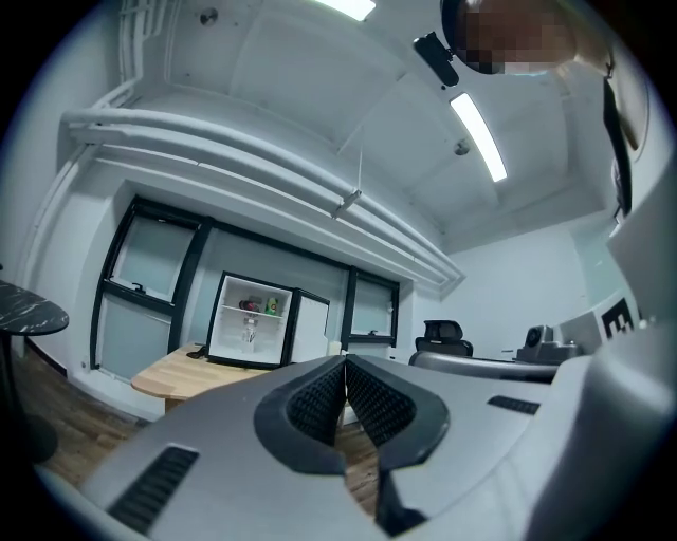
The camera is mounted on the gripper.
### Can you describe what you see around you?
I'm in a white-walled room with pipes running near the ceiling, bright strip lights and dark-framed windows. In front of the windows, a small open cabinet like a mini fridge sits on a wooden table with a few items inside. There is also a black office chair, a dark round marble-look table on the left, and part of a person at the upper right.

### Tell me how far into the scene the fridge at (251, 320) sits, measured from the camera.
Approximately 0.82 metres.

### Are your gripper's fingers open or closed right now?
Closed at the tips

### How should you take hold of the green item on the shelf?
Grip its sides gently, avoiding its neighbours

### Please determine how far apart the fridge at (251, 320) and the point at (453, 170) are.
Approximately 2.96 metres.

